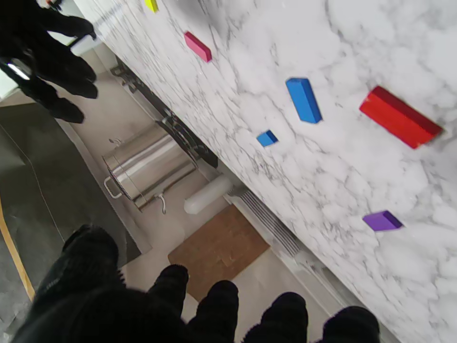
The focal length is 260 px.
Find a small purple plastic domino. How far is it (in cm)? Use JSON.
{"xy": [382, 220], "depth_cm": 25.3}
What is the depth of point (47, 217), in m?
0.819
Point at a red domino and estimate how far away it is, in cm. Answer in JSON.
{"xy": [384, 107], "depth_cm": 15.7}
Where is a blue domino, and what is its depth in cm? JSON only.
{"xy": [299, 87], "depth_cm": 21.1}
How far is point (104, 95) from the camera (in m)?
1.027
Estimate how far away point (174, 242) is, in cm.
75.2
